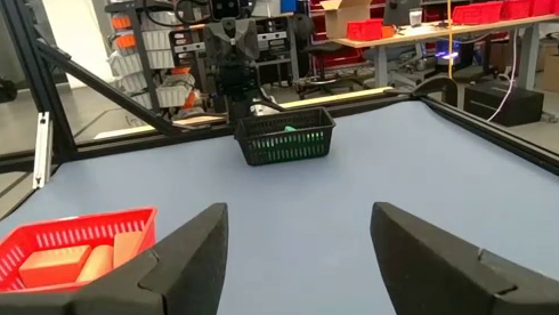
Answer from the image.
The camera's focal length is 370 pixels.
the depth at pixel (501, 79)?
357.4 cm
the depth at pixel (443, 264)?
7.2 cm
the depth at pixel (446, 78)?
74.0 cm
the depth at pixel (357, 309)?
28.8 cm
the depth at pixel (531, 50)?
276.7 cm
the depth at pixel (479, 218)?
37.8 cm
